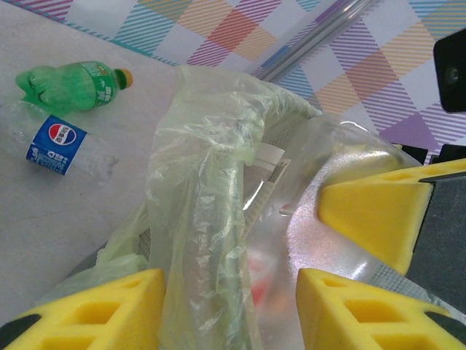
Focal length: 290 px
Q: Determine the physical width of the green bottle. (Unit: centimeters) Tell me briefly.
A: roughly 5.8 cm
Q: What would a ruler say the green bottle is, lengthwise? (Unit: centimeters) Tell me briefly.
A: around 15.4 cm
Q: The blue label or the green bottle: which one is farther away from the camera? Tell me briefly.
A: Probably the green bottle.
